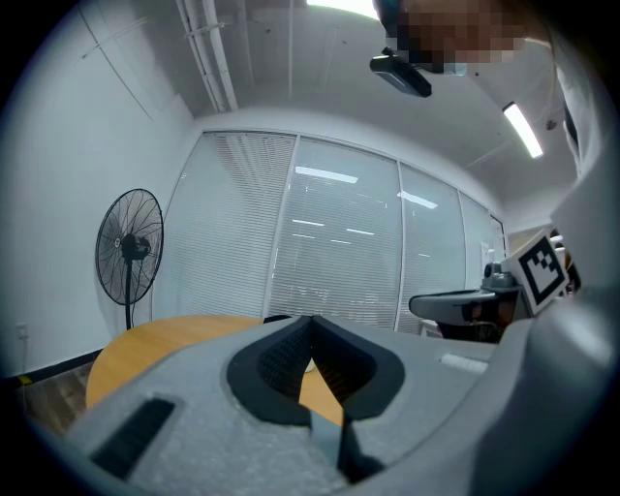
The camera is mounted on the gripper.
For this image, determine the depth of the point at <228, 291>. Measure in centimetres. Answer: approximately 96.1 cm
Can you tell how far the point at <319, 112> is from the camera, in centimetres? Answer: approximately 135.3 cm
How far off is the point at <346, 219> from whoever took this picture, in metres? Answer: approximately 1.173 m
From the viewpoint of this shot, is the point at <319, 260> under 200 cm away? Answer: yes
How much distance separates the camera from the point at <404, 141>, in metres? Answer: approximately 1.466 m
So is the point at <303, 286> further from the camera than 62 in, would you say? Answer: no
